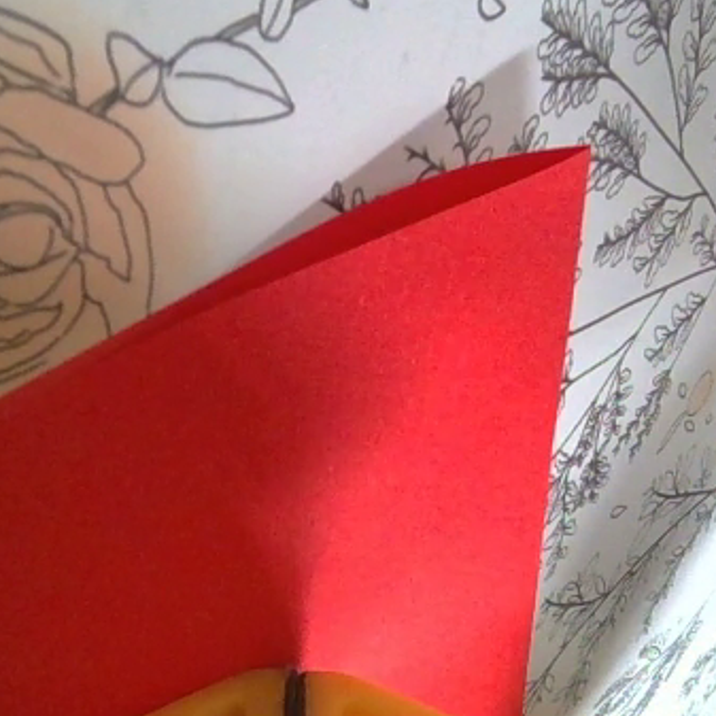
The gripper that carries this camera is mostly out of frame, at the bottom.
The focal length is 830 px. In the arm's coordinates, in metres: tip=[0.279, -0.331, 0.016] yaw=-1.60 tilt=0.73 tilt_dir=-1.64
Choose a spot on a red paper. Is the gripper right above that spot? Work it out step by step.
Red paper: at (290, 472)
Going straight down, the gripper lands at: (285, 707)
Gap right in the picture: about -0.001 m
Gap up in the picture: about 0.032 m
Picture right, in the arm's axes = (cos(yaw), sin(yaw)) = (cos(-1.60), sin(-1.60)) = (-0.029, -1.000)
Picture up, in the arm's axes = (-sin(yaw), cos(yaw)) = (1.000, -0.029)
Move = gap right * picture right + gap up * picture up = -0.001 * (-0.029, -1.000) + 0.032 * (1.000, -0.029) = (0.032, 0.000) m
New position = tip + move = (0.279, -0.331) + (0.032, 0.000) = (0.311, -0.331) m
Length of the move = sqrt(0.032^2 + 0.000^2) = 0.032 m
Lined up (within 0.02 m)? 0.032 >= 0.02, so no
